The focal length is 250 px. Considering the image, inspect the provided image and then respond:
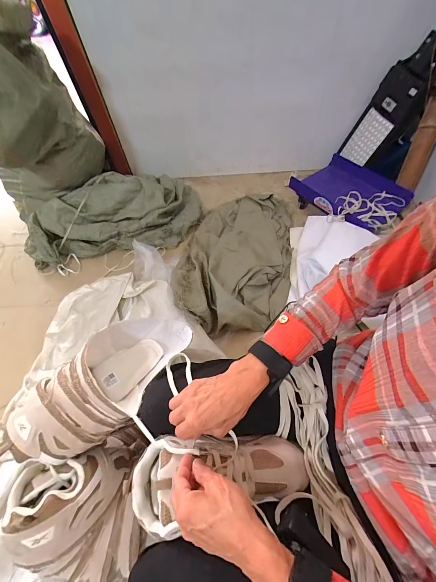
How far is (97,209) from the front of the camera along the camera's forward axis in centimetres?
104.6

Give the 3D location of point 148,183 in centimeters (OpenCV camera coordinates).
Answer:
(-28.2, -43.8, 103.3)

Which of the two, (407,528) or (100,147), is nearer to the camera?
(407,528)

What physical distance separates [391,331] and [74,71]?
51.82 inches

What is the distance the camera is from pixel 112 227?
3.519 feet

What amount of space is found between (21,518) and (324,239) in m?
1.033

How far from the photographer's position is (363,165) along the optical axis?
1.206 metres

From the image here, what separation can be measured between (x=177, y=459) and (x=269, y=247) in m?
0.830

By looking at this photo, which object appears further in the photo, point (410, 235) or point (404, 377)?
point (410, 235)

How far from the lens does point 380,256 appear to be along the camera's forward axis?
0.920 feet

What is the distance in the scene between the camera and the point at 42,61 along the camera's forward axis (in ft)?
2.773

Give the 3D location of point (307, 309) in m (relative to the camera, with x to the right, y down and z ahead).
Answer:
(0.119, 0.024, 0.339)

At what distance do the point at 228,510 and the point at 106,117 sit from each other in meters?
1.356

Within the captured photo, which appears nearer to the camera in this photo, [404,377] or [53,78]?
[404,377]

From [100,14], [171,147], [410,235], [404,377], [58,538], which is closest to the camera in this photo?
[404,377]

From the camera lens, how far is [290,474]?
347 millimetres

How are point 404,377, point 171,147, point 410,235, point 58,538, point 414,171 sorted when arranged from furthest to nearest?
point 171,147, point 414,171, point 58,538, point 410,235, point 404,377

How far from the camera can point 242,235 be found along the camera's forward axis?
102.2cm

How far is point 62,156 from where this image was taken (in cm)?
97.5

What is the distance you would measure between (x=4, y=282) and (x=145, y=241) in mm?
582

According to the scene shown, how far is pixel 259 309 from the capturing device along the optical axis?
0.892 metres

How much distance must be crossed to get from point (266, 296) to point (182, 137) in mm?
894

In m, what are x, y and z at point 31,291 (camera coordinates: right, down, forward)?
(-0.741, 0.002, 1.009)
